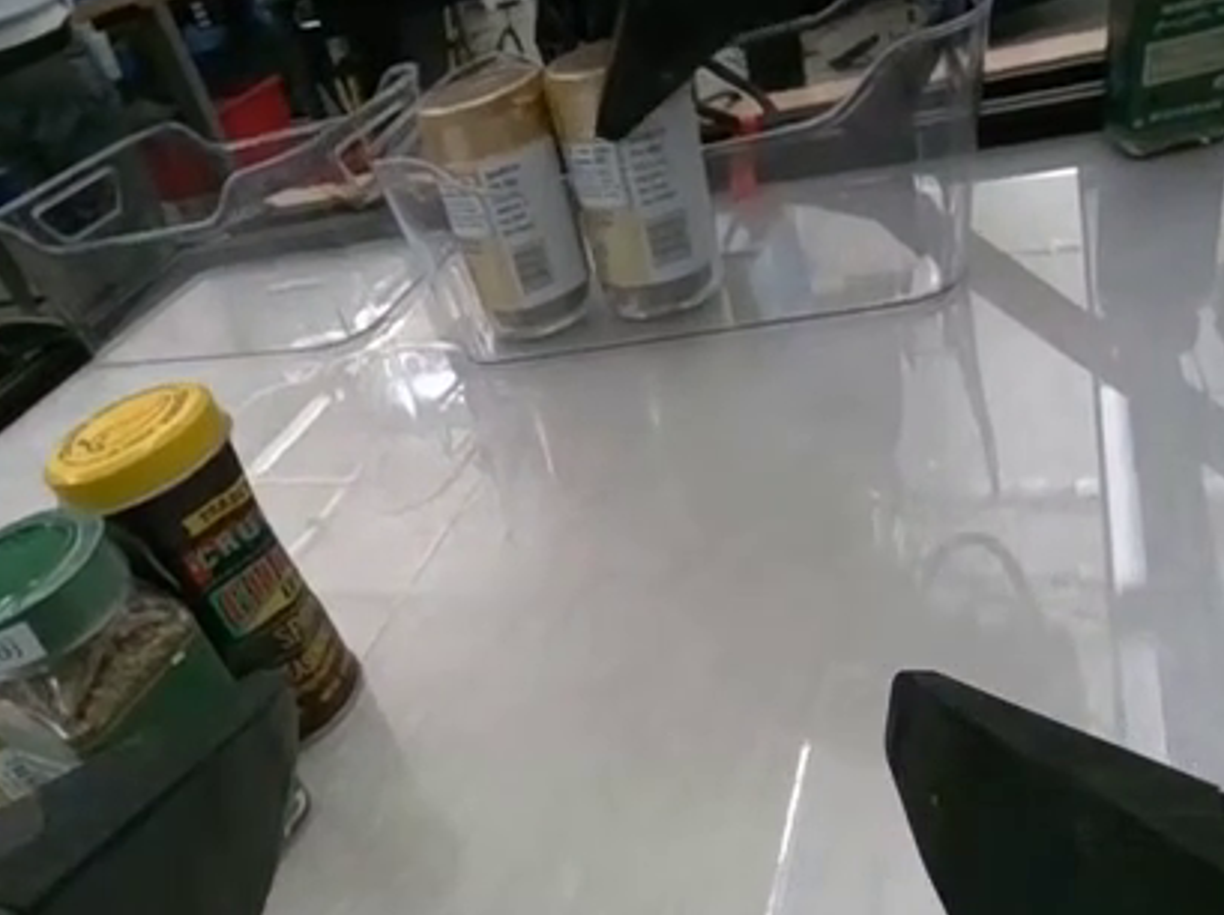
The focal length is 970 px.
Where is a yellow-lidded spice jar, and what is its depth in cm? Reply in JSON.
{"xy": [145, 467], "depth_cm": 24.5}
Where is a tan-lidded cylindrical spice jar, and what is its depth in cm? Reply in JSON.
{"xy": [489, 145], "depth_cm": 41.9}
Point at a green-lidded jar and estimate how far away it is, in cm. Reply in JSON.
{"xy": [85, 650], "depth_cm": 21.4}
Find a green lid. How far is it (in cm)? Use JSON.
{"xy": [25, 596], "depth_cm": 20.3}
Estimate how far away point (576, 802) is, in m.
0.256
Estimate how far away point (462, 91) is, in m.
0.433
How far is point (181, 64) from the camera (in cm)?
294.4
